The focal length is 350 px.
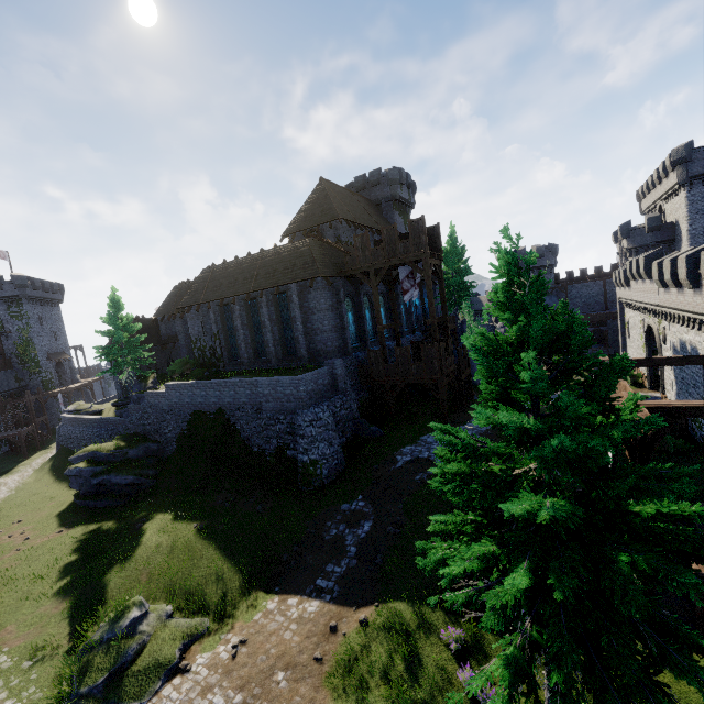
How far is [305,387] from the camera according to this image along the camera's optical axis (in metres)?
20.6

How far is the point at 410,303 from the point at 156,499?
2838 cm

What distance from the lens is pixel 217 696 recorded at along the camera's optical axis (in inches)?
422

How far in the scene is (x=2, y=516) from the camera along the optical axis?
26.4 m

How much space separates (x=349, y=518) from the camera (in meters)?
16.5

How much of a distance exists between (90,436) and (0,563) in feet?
49.0

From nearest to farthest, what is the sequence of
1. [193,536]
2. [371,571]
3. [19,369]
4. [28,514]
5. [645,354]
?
[371,571], [193,536], [28,514], [645,354], [19,369]

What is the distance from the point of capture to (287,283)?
2481 centimetres

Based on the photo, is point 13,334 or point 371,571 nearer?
point 371,571

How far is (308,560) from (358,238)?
19.2 metres

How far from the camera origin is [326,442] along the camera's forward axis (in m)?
19.9

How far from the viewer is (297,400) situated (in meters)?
20.7

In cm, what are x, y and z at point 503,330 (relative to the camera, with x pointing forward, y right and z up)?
(5709, 2453, 348)

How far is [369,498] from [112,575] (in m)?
12.8

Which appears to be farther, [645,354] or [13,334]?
[13,334]

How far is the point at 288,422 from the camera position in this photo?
21.0 m

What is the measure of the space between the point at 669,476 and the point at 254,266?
1068 inches

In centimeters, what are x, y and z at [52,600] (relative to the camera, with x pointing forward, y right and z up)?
(1628, -1386, -1147)

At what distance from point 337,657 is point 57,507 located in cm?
2666

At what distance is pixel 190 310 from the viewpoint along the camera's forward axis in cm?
3139

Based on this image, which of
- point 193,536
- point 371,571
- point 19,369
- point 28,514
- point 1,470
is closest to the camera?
point 371,571

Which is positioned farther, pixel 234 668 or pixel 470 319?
pixel 470 319

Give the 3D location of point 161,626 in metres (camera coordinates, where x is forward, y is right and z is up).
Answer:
(13.27, -7.19, -10.34)
